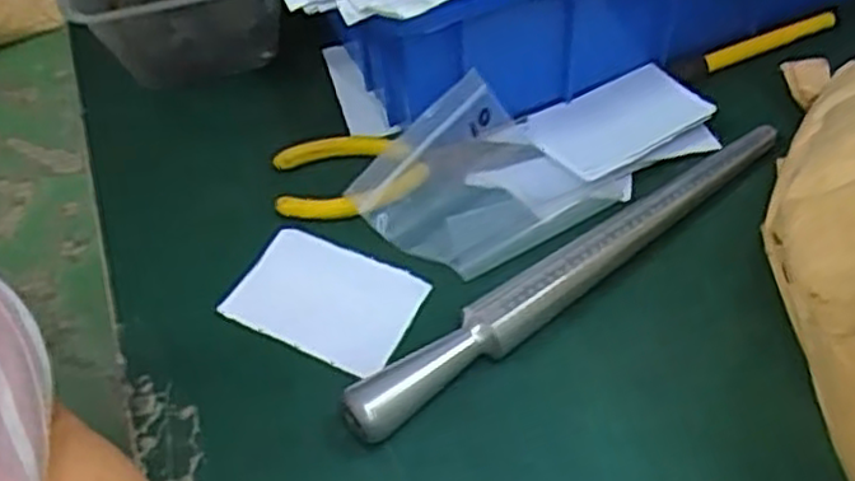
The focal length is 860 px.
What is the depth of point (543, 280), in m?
0.349
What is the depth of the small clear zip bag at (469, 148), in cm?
37.7
